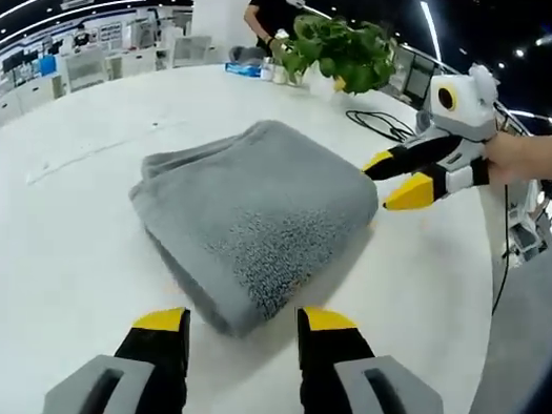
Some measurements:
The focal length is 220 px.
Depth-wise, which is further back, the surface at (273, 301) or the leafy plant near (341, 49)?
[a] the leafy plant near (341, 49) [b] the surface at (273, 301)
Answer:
a
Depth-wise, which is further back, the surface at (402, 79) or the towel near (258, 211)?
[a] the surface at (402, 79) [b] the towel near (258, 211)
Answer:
a
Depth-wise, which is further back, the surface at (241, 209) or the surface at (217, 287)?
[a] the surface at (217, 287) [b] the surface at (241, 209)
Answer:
b
